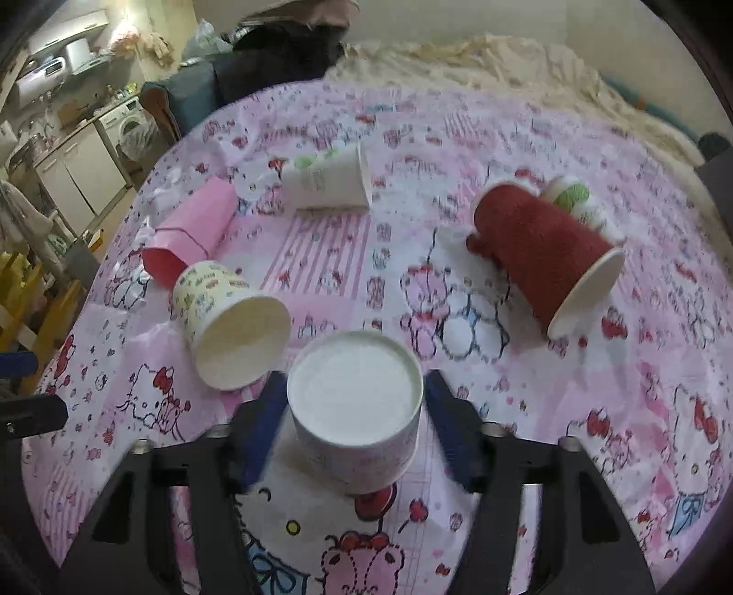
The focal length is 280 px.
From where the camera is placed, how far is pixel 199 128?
14.87 inches

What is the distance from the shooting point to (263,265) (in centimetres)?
24.3

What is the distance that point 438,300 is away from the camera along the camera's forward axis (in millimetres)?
209

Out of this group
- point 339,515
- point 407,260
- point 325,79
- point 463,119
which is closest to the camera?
point 339,515

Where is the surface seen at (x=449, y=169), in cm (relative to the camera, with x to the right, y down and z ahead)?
(12.0, -17.1, 31.4)

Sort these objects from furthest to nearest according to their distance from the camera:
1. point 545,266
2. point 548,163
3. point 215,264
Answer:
point 548,163
point 215,264
point 545,266

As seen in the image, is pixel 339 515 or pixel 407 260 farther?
pixel 407 260

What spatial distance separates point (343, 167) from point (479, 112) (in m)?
0.411

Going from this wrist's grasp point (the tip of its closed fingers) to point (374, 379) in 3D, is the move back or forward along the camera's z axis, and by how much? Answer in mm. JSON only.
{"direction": "back", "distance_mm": 23}

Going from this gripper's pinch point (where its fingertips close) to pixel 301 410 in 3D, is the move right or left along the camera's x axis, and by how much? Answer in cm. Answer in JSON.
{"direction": "left", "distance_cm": 2.1}

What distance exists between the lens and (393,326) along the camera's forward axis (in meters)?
0.198

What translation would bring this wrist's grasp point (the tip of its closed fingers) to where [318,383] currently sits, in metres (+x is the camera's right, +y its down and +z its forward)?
(-0.015, -0.006, -0.024)

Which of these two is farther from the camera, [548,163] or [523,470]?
[548,163]

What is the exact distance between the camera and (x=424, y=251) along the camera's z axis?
0.240 meters

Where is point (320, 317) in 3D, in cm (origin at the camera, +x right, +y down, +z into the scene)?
(-2.5, 1.0, 20.8)

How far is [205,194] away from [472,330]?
0.910 feet

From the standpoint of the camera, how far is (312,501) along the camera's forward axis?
0.416 feet

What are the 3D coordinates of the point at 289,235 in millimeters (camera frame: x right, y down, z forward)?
(-64, -66, 264)

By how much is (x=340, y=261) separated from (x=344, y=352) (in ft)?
0.450

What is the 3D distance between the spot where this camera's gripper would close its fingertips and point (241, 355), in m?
0.086

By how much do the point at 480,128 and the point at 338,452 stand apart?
50.3 centimetres

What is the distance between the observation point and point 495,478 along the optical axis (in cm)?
5.3

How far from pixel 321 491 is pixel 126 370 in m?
0.193

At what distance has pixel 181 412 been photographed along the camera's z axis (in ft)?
0.539

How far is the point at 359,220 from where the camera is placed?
0.884 ft

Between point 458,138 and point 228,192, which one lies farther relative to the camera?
point 458,138

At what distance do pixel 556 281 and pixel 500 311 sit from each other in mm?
59
